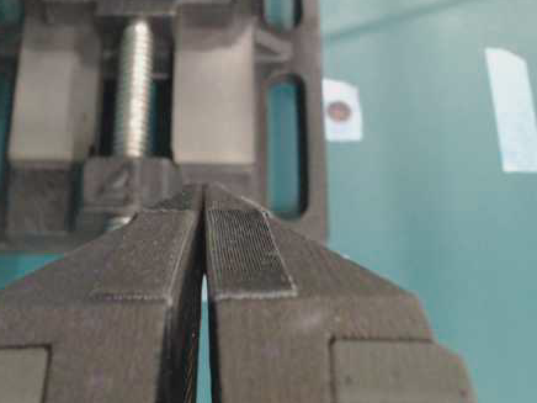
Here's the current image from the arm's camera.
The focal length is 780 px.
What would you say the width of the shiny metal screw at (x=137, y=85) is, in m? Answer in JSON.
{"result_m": 0.013}
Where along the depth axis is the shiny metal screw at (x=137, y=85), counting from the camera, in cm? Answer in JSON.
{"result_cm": 30.1}
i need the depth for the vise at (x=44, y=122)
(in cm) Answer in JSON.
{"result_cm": 30.5}
